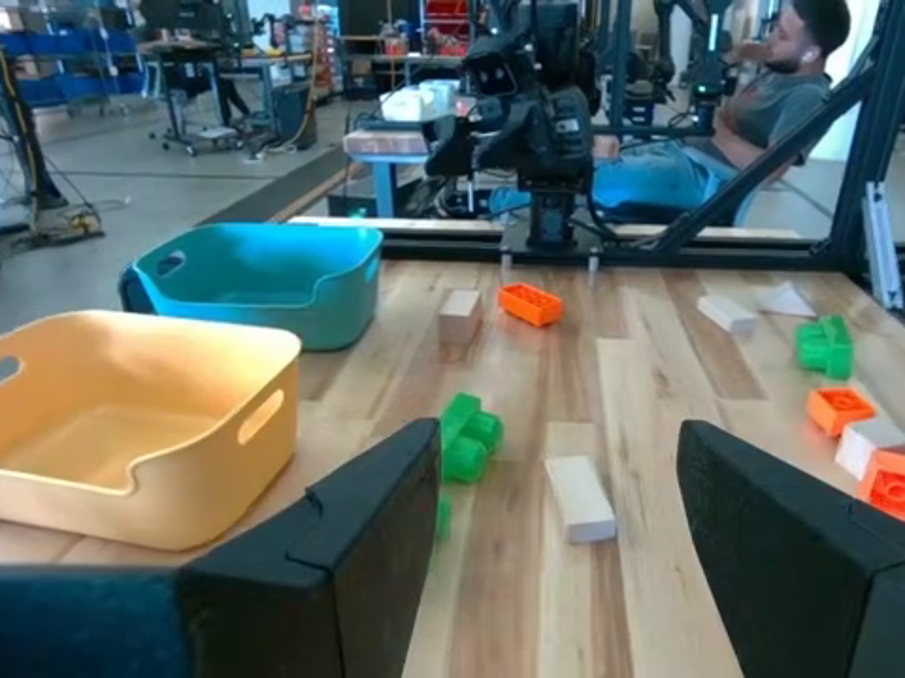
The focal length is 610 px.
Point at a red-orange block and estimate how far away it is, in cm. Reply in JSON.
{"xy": [525, 302], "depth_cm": 61.3}
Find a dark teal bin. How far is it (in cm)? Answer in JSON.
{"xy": [281, 275], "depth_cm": 65.8}
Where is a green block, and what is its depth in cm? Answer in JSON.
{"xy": [822, 338], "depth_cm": 53.5}
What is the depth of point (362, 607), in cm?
6.4
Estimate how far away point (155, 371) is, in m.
0.45
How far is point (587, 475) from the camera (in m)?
0.39
